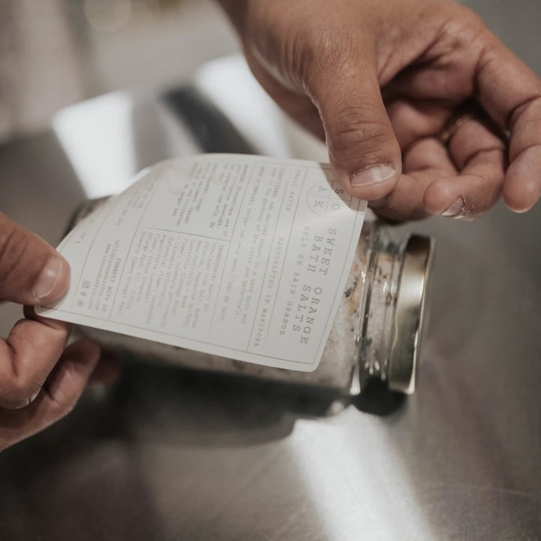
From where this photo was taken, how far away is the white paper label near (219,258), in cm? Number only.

26.9

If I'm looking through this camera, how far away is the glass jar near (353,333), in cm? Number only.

28.6

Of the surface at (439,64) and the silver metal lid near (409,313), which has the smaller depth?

silver metal lid near (409,313)

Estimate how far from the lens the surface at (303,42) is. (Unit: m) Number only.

0.302

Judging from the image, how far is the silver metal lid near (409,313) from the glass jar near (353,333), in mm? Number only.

21

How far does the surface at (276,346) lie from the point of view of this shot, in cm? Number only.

26.5

